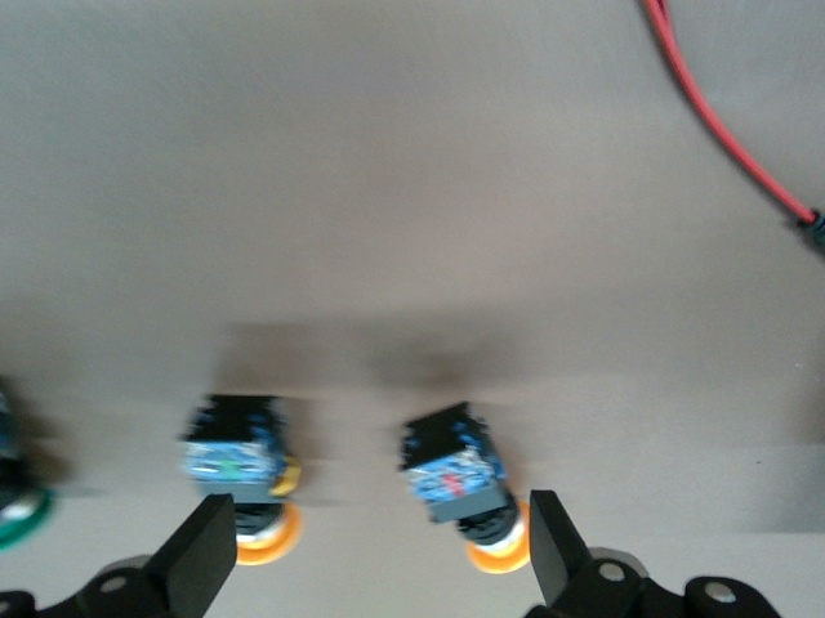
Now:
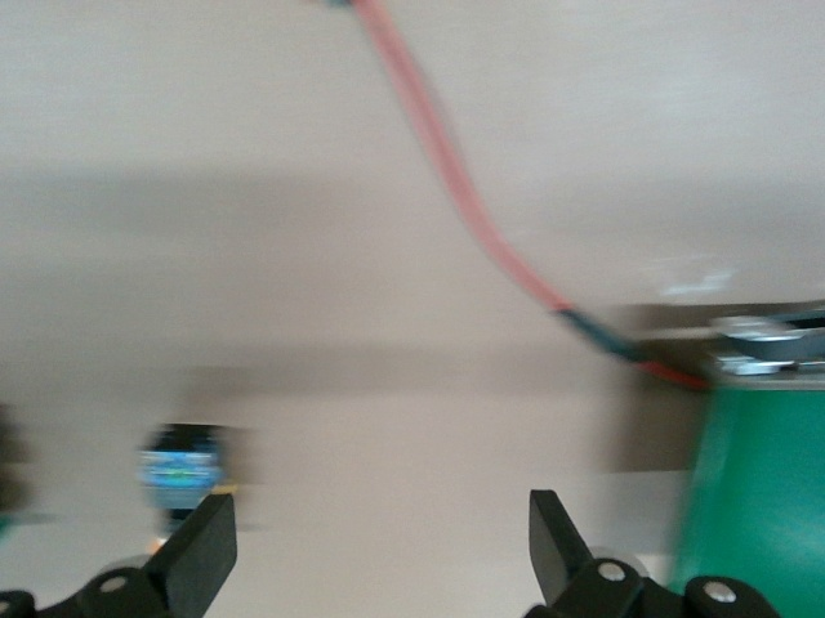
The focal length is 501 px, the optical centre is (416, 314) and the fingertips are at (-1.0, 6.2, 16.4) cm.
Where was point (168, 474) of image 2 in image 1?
[212, 465]
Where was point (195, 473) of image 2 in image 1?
[247, 464]
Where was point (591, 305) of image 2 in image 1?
out of view
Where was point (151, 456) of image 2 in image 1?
[187, 447]
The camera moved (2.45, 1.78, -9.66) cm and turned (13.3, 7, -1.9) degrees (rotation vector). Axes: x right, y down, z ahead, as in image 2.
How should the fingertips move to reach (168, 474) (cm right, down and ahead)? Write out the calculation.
Match in image 1: (212, 465)
Lens distortion: small
Corrected for the turn = (212, 465) rotated by (-13.3, -7, 1.9) degrees = (101, 610)
Disparity in y = 610 - 474 = 136 px
Pixels from centre = 610 - 314 = 296 px
Depth = (focal length * move down - pixels from centre * move ahead) / disparity = (501 * 1.78 - 296 * (-9.66)) / 136 = (891.78 - (-2859.36)) / 136 = 3751.14 / 136 = 27.6 cm
Right of the camera ~ -13.8 cm
Down from the camera ~ 8.9 cm
From the fingertips = (right, down, depth) - fingertips = (-13.8, 8.9, 27.6) - (-1.0, 6.2, 16.4) = (-12.8, 2.7, 11.2) cm
Would closing now pinch that exact spot? no
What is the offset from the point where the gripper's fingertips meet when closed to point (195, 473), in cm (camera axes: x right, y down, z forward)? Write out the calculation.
Match in image 1: (247, 464)
Lens distortion: small
Corrected for the turn = (247, 464) rotated by (-13.3, -7, 1.9) degrees = (144, 608)
Disparity in y = 608 - 473 = 135 px
Pixels from centre = 608 - 314 = 294 px
Depth = (focal length * move down - pixels from centre * move ahead) / disparity = (501 * 1.78 - 294 * (-9.66)) / 135 = (891.78 - (-2840.04)) / 135 = 3731.82 / 135 = 27.6 cm
Right of the camera ~ -12.3 cm
Down from the camera ~ 8.9 cm
From the fingertips = (right, down, depth) - fingertips = (-12.3, 8.9, 27.6) - (-1.0, 6.2, 16.4) = (-11.3, 2.7, 11.2) cm
Would closing now pinch that exact spot? no
